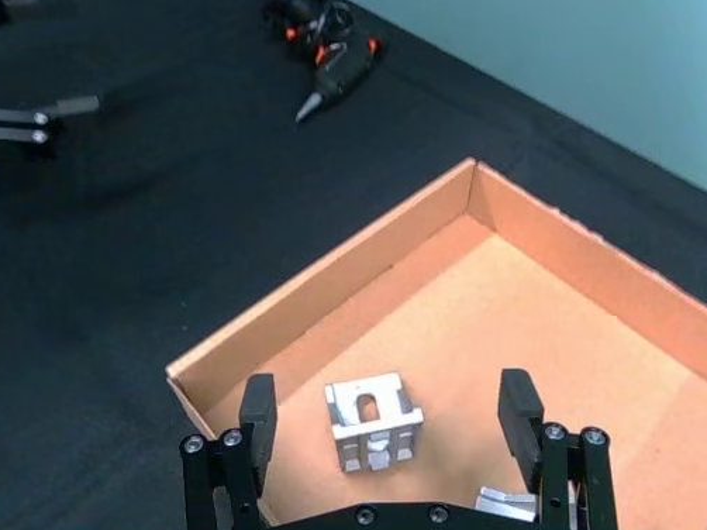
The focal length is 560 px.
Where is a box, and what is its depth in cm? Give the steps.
Pixel: (473, 281)
Edge pixels: (480, 487), (495, 173)
Size in pixels = sqrt((495 - 480)^2 + (487 - 173)^2) = 314 px
Real size ≈ 16.1 cm
Distance = focal length * real size / size in pixels = 560 * 16.1 / 314 = 28.7 cm
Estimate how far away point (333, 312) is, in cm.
29.2
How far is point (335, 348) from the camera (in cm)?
27.8
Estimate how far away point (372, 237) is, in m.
0.284
